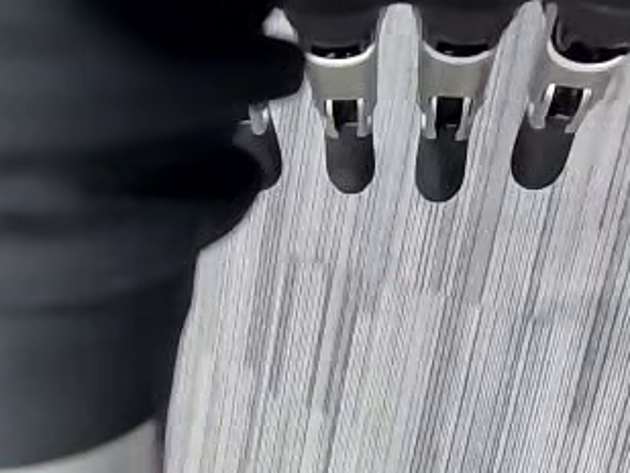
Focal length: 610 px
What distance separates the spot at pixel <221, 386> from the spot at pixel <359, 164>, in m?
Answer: My estimate is 0.676 m.
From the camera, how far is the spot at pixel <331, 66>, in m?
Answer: It's roughly 0.145 m from the lens.
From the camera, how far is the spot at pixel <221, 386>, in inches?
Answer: 31.8 in or so.
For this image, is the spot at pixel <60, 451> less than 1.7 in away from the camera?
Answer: nope
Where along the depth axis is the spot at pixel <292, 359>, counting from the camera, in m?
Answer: It's 0.752 m away.
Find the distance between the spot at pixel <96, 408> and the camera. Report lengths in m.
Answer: Maybe 0.065 m.
